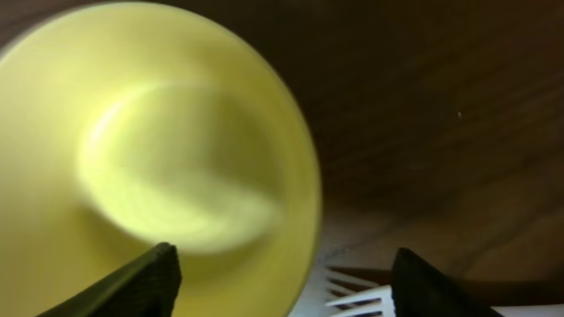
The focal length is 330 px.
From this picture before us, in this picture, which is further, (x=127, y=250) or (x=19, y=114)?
(x=127, y=250)

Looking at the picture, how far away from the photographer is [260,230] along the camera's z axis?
0.141 metres

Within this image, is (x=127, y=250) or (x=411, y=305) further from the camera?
(x=127, y=250)

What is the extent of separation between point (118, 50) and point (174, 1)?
4.2cm

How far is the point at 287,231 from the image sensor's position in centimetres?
13.3

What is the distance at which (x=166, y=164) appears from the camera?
0.144 meters

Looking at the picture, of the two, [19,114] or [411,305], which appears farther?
[19,114]

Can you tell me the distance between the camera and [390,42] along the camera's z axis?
13.6 cm

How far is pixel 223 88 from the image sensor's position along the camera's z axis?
136mm

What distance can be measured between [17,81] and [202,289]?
103mm

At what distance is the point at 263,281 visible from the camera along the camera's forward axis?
128 millimetres

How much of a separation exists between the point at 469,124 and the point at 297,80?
0.241 feet

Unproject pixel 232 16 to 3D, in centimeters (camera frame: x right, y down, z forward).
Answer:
(-2.2, -6.2, 14.1)

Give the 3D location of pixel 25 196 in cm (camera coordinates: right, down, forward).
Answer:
(-9.2, 1.4, 11.7)

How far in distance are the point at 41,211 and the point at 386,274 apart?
0.138m

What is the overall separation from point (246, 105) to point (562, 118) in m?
0.129

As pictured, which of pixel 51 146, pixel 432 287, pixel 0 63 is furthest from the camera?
pixel 51 146

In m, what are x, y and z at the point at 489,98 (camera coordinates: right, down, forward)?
(0.085, -0.025, 0.133)

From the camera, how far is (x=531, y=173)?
5.22 inches

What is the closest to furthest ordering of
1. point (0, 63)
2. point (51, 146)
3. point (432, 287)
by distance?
1. point (432, 287)
2. point (0, 63)
3. point (51, 146)

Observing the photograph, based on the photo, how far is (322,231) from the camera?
5.52 inches

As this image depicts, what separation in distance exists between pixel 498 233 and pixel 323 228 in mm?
71

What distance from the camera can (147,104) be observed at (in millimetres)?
140
